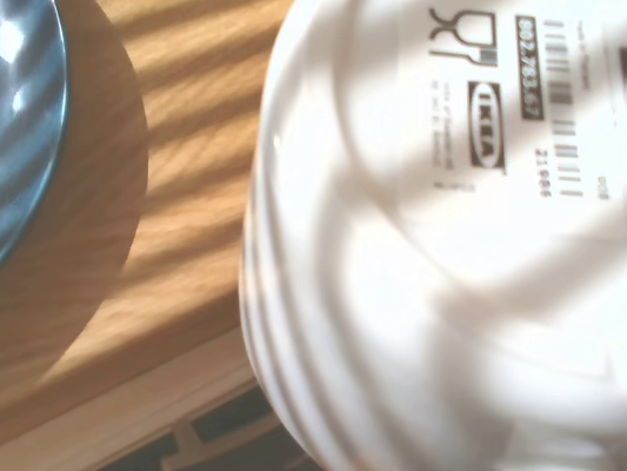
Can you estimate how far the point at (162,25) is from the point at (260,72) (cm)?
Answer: 4.3 cm
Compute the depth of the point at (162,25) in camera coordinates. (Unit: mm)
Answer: 286 mm
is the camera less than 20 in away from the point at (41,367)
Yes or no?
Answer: yes
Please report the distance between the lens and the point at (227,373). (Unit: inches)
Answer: 10.2 in
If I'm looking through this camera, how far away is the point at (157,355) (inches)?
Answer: 10.0 in
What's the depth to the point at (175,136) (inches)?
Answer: 10.7 in
